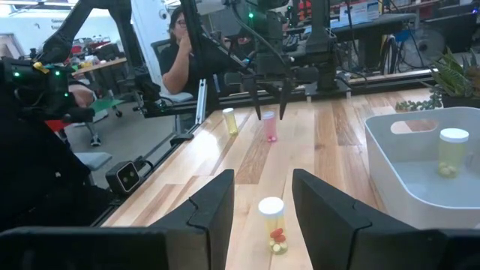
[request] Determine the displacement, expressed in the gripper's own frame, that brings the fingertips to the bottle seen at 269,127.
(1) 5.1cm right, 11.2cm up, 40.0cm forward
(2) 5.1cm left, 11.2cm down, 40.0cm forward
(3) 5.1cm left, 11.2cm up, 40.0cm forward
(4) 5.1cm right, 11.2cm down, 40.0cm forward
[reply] 4
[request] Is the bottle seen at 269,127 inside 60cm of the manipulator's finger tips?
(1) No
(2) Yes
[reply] 2
